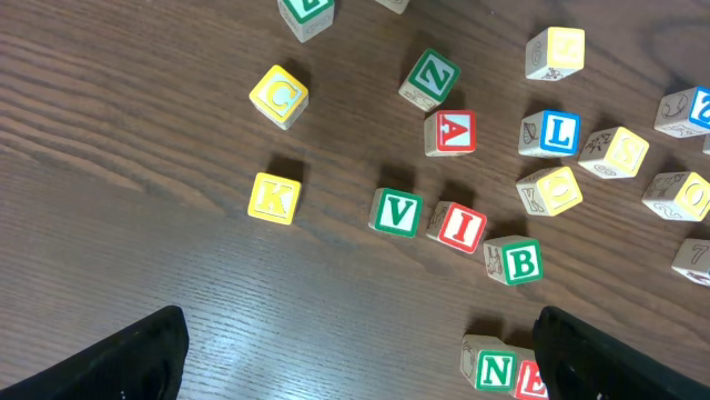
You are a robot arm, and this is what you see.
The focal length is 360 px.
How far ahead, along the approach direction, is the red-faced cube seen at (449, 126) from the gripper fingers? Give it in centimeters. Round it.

Estimated 18 cm.

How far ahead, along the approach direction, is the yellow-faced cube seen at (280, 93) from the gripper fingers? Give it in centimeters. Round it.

Estimated 18 cm.

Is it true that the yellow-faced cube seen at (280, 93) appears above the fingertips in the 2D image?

Yes.

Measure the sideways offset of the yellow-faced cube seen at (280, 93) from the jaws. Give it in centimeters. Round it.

For the yellow-faced cube seen at (280, 93): 5 cm to the left.

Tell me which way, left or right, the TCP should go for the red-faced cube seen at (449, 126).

The red-faced cube seen at (449, 126)? right.

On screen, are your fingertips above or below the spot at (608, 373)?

The fingertips appear above the spot at (608, 373) in the image.

